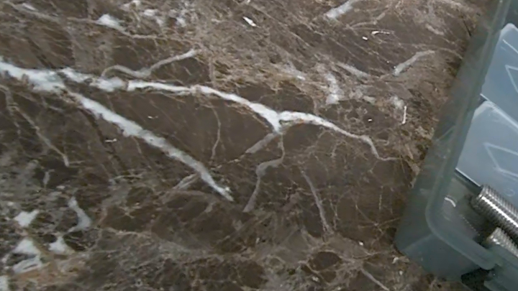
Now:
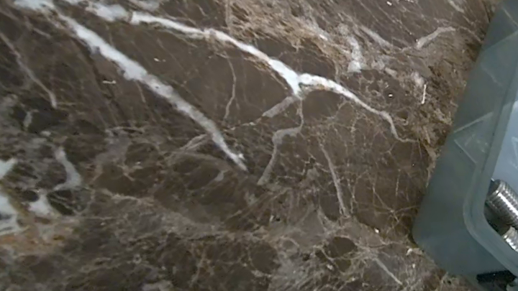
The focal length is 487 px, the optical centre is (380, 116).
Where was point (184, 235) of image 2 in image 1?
[179, 260]
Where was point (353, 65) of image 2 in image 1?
[331, 98]
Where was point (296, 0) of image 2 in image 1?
[274, 49]
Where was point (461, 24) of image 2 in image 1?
[441, 46]
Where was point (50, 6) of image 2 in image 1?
[61, 87]
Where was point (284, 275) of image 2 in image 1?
[271, 289]
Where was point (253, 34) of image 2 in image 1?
[235, 84]
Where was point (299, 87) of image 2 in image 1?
[279, 123]
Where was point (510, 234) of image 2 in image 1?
[496, 235]
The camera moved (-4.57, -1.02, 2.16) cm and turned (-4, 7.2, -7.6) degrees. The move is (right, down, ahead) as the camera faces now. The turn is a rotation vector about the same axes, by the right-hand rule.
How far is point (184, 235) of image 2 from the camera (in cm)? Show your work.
In image 1: (179, 260)
Lens distortion: small, but non-square pixels can throw off triangulation
Depth by eye: about 17.3 cm
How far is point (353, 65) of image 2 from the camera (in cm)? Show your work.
In image 1: (331, 98)
Lens distortion: small
Corrected for the turn = (331, 98) rotated by (4, -7.2, 7.6) degrees = (273, 53)
Parallax in x = 273 - 353 = -80 px
Pixels from centre = 273 - 380 = -107 px
Depth = (focal length * move right - pixels from centre * move ahead) / parallax = (487 * (-4.57) - (-107) * 2.16) / (-80) = (-2225.59 - (-231.12)) / (-80) = -1994.47 / (-80) = 24.9 cm
